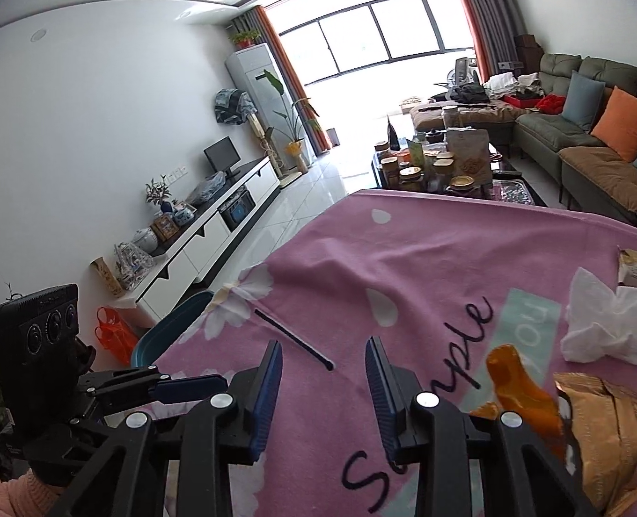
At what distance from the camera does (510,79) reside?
186.3 cm

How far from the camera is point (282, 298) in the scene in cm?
29.1

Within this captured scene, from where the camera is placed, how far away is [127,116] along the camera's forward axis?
1701 millimetres

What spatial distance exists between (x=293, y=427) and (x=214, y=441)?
0.13m

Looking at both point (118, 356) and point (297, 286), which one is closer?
point (297, 286)

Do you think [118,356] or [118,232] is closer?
[118,356]

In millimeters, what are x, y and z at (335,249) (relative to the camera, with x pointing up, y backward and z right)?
(10, -310, 19)

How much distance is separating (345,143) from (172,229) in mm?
2757

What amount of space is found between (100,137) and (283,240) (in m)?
1.63

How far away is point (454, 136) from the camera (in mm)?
900

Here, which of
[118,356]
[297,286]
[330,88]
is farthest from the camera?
[330,88]

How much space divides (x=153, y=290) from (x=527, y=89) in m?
3.30

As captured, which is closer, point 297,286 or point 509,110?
point 297,286

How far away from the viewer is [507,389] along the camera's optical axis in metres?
0.13

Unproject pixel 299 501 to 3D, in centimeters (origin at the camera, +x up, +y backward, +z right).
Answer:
(-14.4, -12.6, -1.2)

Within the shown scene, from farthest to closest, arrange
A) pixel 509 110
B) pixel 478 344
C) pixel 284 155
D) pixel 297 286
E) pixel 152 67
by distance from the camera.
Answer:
pixel 284 155, pixel 152 67, pixel 509 110, pixel 297 286, pixel 478 344

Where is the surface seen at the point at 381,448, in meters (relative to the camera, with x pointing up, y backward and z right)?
(-0.112, -0.141, 0.037)

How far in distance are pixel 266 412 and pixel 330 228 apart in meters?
0.29

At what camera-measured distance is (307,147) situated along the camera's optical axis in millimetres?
3376

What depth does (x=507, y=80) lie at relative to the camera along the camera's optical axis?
1883mm

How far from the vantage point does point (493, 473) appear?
49 millimetres

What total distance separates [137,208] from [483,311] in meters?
2.21

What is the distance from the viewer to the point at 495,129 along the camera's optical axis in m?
1.74
